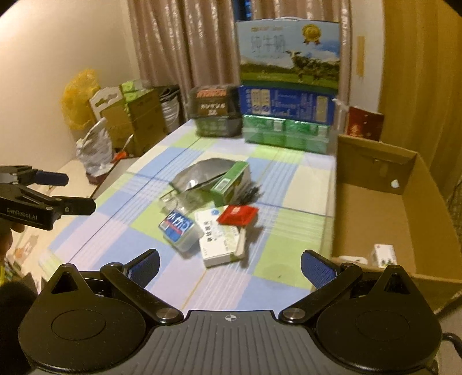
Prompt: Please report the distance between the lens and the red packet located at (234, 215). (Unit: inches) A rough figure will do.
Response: It's 15 inches away.

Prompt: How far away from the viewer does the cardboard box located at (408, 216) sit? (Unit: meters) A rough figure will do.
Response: Depth: 0.37 meters.

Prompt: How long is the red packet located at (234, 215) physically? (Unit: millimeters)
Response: I make the red packet located at (234, 215) about 65 millimeters.

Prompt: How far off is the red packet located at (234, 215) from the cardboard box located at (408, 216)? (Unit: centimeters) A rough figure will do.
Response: Straight line: 40 centimeters.

